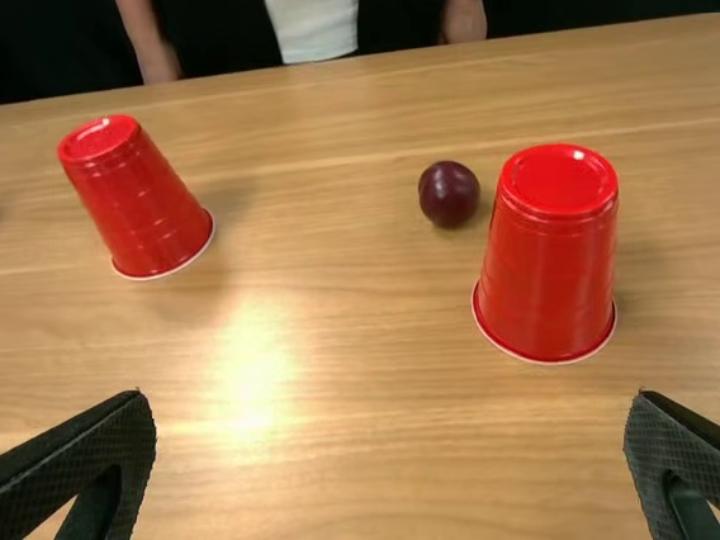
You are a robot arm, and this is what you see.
the dark red ball span across (inches) = 1.9
measured depth of the dark red ball (inches) = 15.3
